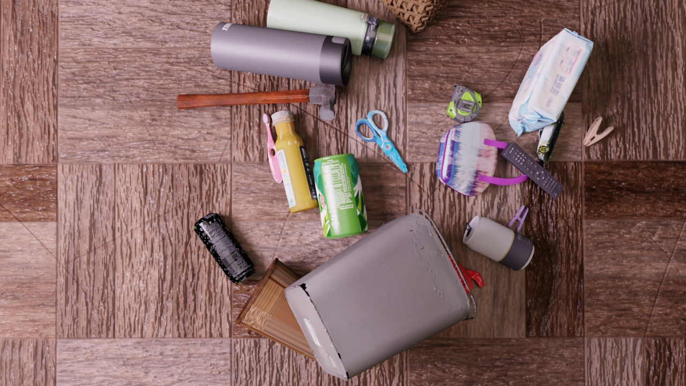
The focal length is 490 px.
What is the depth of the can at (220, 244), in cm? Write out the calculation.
Edges: (202, 217), (246, 278)
Real size ≈ 13.8 cm
Size in pixels = √((246 − 202)² + (278 − 217)²) = 75 px
Depth = focal length × real size ÷ size in pixels = 490 × 13.8 ÷ 75 = 90.2 cm
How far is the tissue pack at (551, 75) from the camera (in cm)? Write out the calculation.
Edges: (570, 31), (518, 136)
Real size ≈ 21.1 cm
Size in pixels = √((570 − 518)² + (136 − 31)²) = 117 px
Depth = focal length × real size ÷ size in pixels = 490 × 21.1 ÷ 117 = 88.4 cm
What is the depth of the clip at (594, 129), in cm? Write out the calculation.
Edges: (602, 119), (582, 143)
Real size ≈ 5.8 cm
Size in pixels = √((602 − 582)² + (143 − 119)²) = 31 px
Depth = focal length × real size ÷ size in pixels = 490 × 5.8 ÷ 31 = 91.7 cm
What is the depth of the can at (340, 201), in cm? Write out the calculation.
Edges: (333, 155), (347, 236)
Real size ≈ 15.0 cm
Size in pixels = √((347 − 333)² + (236 − 155)²) = 82 px
Depth = focal length × real size ÷ size in pixels = 490 × 15.0 ÷ 82 = 89.6 cm
